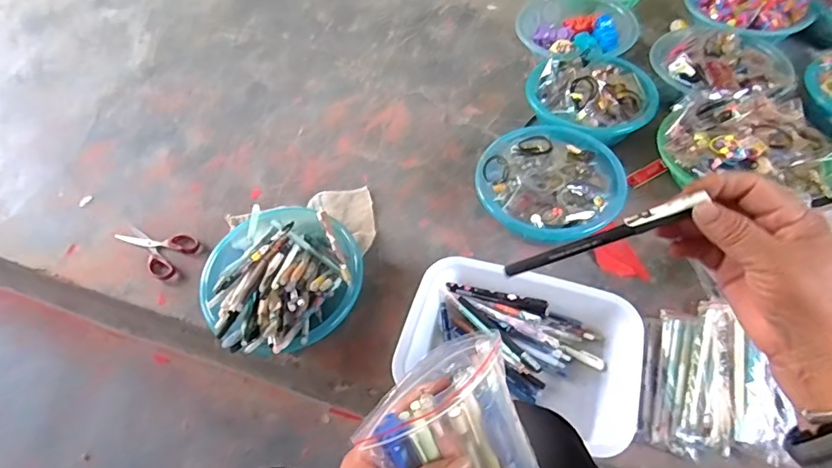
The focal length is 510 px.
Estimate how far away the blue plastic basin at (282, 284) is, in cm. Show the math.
Edges: (200, 280), (362, 280)
Actual size parallel to the image plane ≈ 23.4 cm
Size in pixels = 362 − 200 = 162 px
Distance from the camera = focal length × actual size / size in pixels = 510 × 23.4 / 162 = 73.7 cm
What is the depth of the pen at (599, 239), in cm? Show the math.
Edges: (504, 272), (709, 196)
Actual size parallel to the image plane ≈ 15.1 cm
Size in pixels = √((709 − 504)² + (272 − 196)²) = 219 px
Distance from the camera = focal length × actual size / size in pixels = 510 × 15.1 / 219 = 35.2 cm
